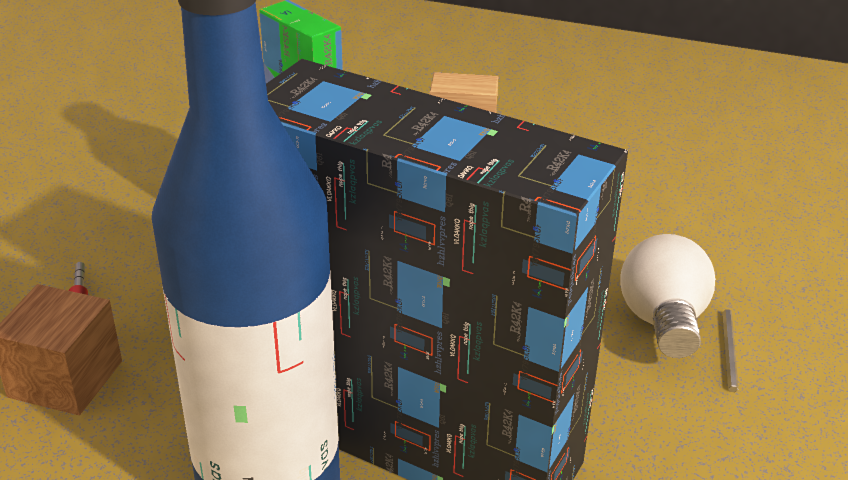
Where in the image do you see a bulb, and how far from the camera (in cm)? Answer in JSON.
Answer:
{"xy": [669, 289], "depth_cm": 66.4}

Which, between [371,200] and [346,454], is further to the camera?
[346,454]

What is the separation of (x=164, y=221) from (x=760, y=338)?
406mm

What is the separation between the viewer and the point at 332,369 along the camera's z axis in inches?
20.83

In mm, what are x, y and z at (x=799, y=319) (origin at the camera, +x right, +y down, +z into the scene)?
(244, 52, 712)

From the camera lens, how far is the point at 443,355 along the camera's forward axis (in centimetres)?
53.1

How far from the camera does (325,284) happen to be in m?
0.494

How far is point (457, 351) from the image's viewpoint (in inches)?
20.66

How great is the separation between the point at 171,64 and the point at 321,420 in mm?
548

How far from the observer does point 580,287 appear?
48.7 centimetres

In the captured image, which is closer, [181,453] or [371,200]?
[371,200]

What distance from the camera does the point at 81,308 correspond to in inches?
25.07

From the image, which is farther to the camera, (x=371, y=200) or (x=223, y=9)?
(x=371, y=200)

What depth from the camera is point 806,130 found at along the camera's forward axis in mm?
907

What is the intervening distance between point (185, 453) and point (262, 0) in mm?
607

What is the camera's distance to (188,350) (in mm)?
490

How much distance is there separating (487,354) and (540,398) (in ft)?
0.105

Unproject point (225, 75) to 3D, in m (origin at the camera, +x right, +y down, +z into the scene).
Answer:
(-0.077, -0.064, 0.425)
